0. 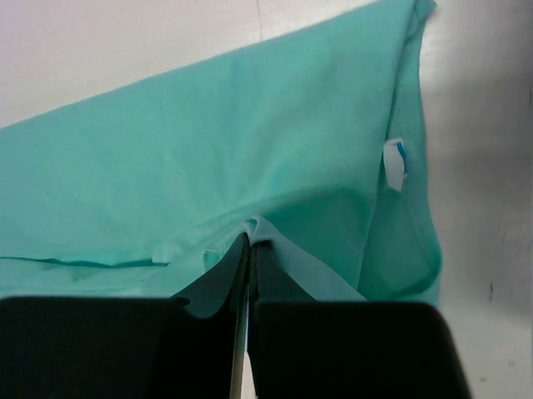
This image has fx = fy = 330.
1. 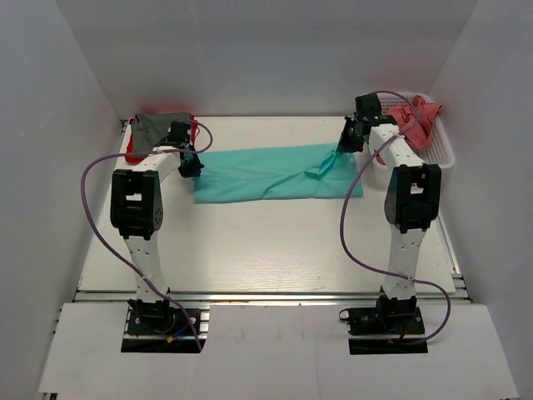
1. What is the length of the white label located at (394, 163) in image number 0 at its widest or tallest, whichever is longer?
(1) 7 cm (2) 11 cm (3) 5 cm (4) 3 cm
(4)
